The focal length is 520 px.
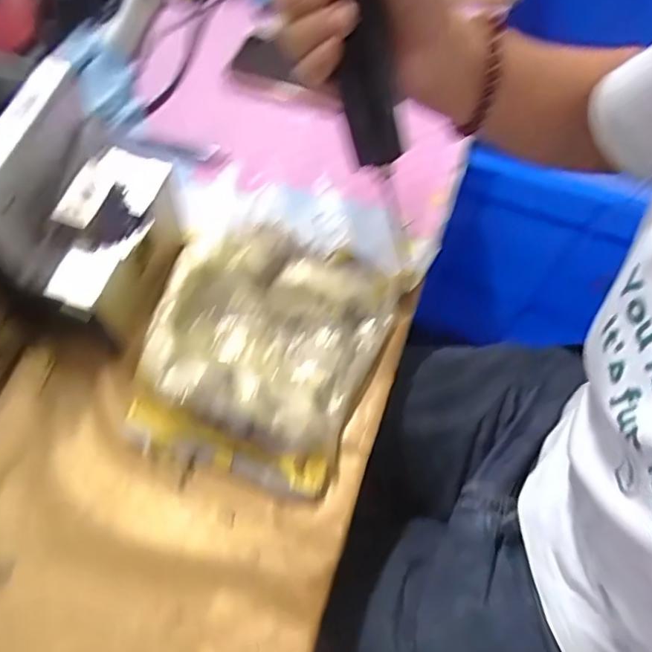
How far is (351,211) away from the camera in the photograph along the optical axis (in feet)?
1.637

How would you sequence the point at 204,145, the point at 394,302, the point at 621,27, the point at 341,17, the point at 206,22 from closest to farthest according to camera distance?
the point at 341,17
the point at 394,302
the point at 204,145
the point at 206,22
the point at 621,27

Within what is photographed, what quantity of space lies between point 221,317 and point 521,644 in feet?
1.076

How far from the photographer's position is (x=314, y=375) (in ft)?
1.278

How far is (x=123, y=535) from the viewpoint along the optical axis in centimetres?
33.7

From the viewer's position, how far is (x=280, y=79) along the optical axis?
0.586m

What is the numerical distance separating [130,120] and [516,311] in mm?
520

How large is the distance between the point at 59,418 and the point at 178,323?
0.398 ft

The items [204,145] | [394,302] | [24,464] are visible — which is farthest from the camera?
[204,145]

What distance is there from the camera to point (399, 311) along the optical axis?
0.437 metres

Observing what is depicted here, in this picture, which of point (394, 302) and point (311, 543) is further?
point (394, 302)

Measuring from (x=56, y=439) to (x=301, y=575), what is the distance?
0.210 meters

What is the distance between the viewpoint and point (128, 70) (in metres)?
0.580

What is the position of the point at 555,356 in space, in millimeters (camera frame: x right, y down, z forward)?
(208, 32, 500)

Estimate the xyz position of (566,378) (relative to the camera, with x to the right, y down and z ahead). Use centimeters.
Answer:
(21.1, 5.0, 48.1)

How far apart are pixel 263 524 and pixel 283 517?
0.049 ft

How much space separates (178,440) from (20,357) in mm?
158

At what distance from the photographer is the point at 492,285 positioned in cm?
71.4

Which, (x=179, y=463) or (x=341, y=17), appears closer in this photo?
(x=341, y=17)

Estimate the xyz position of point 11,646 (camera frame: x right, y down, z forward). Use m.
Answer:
(-0.205, 0.209, 0.297)

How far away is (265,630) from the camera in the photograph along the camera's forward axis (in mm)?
316

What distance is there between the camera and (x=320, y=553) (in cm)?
34.1

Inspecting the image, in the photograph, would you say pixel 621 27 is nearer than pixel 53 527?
No
